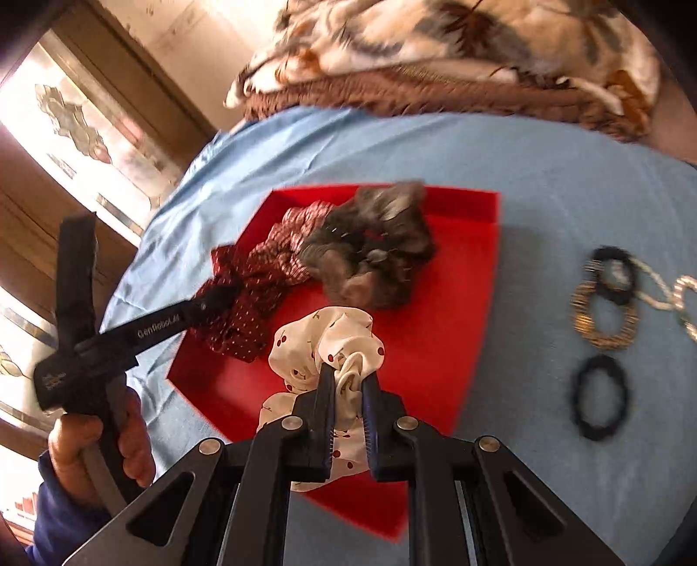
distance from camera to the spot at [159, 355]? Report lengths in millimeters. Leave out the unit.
277
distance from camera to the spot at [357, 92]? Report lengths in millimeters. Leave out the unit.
347
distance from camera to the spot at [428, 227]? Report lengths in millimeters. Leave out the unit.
171
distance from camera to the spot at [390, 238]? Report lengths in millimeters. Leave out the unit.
176
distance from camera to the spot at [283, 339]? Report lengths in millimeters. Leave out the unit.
129
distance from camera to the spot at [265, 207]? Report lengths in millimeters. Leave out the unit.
271
